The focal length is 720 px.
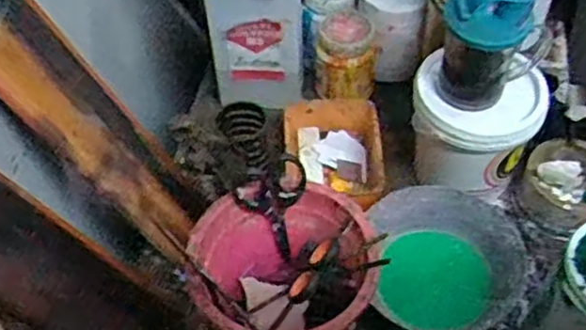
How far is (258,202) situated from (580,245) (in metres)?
0.263

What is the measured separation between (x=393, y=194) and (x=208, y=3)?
268 mm

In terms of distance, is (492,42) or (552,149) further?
(552,149)

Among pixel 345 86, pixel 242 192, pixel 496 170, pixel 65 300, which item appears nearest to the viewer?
pixel 65 300

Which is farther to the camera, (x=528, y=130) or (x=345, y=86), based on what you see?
(x=345, y=86)

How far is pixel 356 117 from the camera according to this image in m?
0.774

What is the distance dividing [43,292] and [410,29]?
1.552ft

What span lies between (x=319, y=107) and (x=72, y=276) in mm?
339

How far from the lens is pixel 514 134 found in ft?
2.097

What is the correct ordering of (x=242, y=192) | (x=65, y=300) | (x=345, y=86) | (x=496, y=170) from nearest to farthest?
1. (x=65, y=300)
2. (x=242, y=192)
3. (x=496, y=170)
4. (x=345, y=86)

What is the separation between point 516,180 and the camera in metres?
0.710

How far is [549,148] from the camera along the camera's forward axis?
706mm

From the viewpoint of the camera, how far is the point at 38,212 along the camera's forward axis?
20.97 inches

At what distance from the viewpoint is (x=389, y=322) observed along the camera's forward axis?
0.621 m

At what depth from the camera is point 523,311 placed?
0.621 m

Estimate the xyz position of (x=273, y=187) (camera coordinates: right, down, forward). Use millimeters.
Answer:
(-16, 19, 601)

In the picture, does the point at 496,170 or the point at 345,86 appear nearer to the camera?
the point at 496,170

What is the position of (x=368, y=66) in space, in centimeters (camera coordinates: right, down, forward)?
(8.2, -10.7, 77.8)

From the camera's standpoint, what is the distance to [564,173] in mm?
699

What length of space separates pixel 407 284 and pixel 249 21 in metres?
0.314

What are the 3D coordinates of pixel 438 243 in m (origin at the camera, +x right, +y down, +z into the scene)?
(0.135, 0.072, 0.655)

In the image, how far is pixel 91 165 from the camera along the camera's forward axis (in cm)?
59.7

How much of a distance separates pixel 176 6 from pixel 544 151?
0.398 metres
